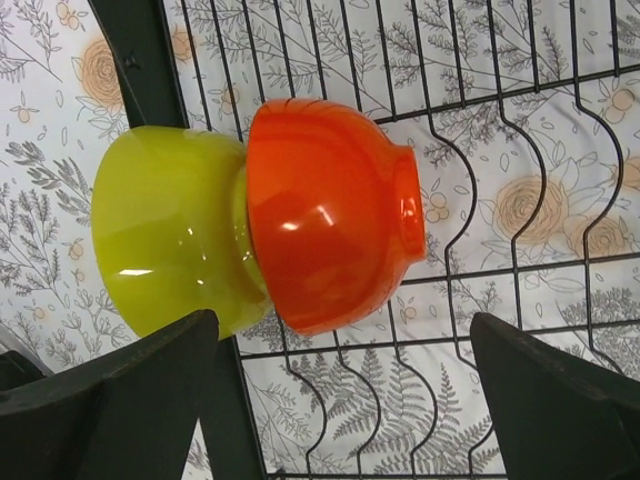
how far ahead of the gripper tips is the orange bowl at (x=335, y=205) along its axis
Around 4.1 cm forward.
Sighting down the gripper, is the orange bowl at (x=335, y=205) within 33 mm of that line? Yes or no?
Yes
